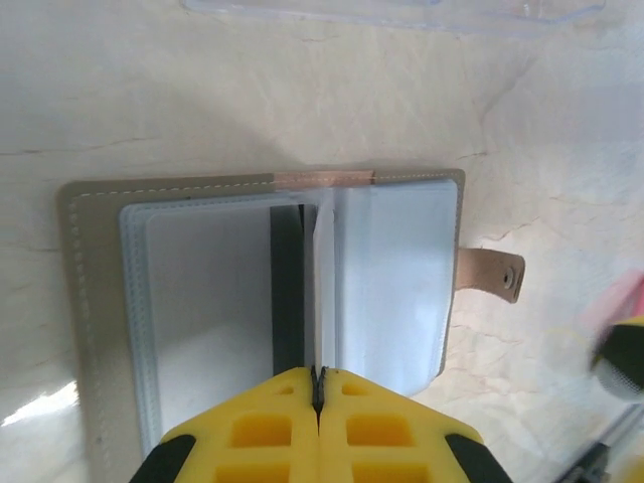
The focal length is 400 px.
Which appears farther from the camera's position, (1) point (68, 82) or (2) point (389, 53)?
(2) point (389, 53)

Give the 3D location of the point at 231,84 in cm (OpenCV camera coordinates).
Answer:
(-2.4, -4.6, 11.4)

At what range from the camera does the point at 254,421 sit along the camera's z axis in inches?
2.74

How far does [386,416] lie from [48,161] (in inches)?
3.59

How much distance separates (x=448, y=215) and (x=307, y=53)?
0.315ft

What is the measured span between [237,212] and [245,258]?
0.048 ft

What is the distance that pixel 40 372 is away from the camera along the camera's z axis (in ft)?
0.314

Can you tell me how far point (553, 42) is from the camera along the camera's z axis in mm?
227

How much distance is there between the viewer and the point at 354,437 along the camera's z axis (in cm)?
7.0

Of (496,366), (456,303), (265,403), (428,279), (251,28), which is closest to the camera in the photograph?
(265,403)

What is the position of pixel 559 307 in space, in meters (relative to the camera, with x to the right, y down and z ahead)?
(0.188, 0.050, 0.302)

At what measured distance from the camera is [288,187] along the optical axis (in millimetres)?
131

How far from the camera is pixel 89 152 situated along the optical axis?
0.310ft

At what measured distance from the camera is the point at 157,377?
0.114 metres

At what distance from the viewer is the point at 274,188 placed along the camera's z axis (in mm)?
127

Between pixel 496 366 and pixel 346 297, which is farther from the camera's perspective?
pixel 496 366

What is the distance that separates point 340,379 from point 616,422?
0.574m

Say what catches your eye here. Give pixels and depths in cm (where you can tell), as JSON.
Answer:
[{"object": "clear sleeve leaf", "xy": [324, 273]}, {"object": "holder", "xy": [96, 303], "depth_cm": 10.1}]
